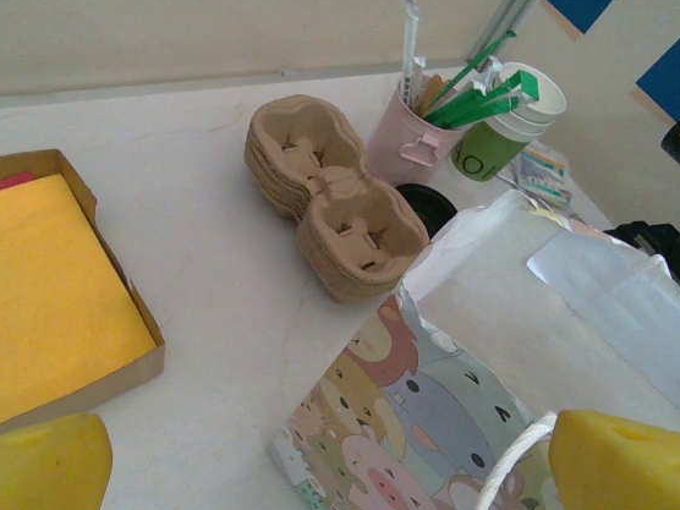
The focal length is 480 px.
farther from viewpoint the bag seen at (443, 394) vs point (213, 202): Point (213, 202)
point (591, 321) or point (198, 361) farther away: Point (198, 361)
est. distance point (591, 321) to the bag seen at (443, 394): 5 inches
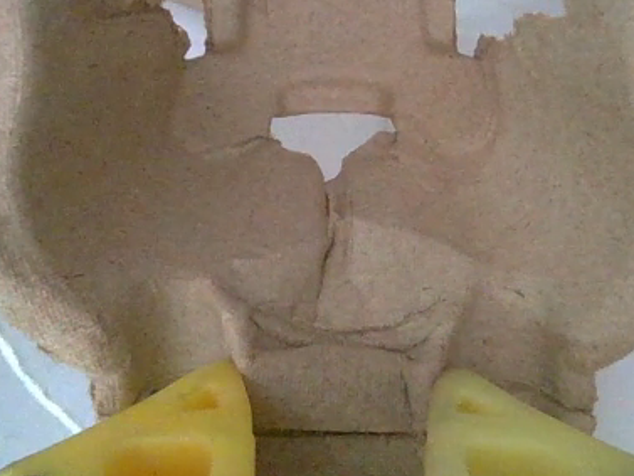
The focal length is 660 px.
farther from viewpoint the brown pulp cup carrier seen at (335, 71) vs point (148, 416): The brown pulp cup carrier seen at (335, 71)
est. distance point (357, 424) to point (148, 416): 1 inch
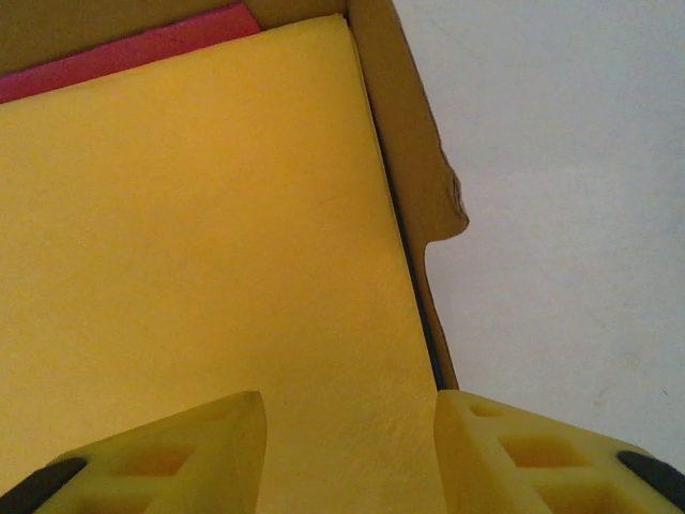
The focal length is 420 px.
farther from viewpoint point (470, 363) vs the yellow napkins seen at (214, 236): Point (470, 363)
est. distance point (385, 259) to the cardboard box seen at (412, 161): 1 inch
